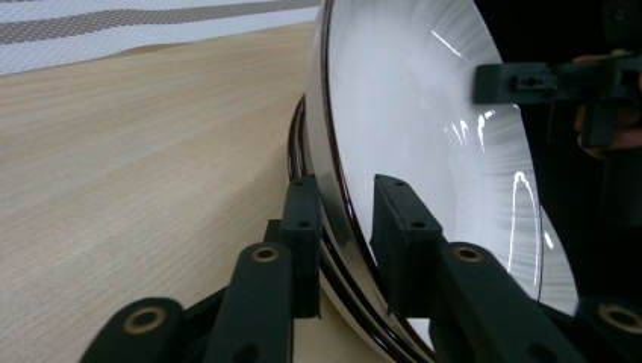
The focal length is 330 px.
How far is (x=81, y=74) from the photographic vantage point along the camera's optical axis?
0.460 ft

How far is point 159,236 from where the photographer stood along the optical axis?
4.85 inches

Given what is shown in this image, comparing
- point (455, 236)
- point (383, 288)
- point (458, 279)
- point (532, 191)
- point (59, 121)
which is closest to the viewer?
point (458, 279)

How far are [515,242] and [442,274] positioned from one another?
143 millimetres

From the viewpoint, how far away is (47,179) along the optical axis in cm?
11.4

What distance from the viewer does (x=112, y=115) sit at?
0.453 feet

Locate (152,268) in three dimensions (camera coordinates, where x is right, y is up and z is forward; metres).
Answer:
(-0.060, -0.031, 0.116)

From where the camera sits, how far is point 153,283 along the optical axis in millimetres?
114

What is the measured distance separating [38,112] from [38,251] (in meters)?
0.056

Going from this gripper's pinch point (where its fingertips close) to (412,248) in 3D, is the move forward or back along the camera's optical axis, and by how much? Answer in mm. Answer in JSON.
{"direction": "back", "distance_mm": 43}

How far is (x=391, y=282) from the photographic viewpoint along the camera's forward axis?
7.7 cm

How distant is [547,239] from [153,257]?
0.654 feet

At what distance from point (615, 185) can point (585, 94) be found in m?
0.074

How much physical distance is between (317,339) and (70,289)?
89 mm

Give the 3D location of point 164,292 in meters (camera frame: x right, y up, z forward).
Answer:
(-0.055, -0.039, 0.114)

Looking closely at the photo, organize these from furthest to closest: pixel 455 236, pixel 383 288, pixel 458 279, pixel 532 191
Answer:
pixel 532 191
pixel 455 236
pixel 383 288
pixel 458 279

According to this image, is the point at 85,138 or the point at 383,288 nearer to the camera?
the point at 383,288

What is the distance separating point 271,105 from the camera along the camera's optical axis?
0.194 meters

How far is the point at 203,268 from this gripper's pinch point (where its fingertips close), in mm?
61

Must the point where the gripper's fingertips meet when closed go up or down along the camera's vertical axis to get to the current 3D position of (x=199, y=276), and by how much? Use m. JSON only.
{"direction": "down", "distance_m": 0.028}

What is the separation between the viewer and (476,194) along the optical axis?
7.34 inches

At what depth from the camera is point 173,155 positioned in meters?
0.144

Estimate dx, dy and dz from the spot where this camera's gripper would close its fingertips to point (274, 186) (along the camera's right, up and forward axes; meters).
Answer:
(-0.033, 0.005, 0.050)

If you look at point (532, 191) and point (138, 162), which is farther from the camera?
point (532, 191)

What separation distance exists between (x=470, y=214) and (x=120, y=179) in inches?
6.67

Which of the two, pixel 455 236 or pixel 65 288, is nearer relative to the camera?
pixel 65 288

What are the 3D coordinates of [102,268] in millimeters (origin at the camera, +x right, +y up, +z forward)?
(-73, -29, 109)
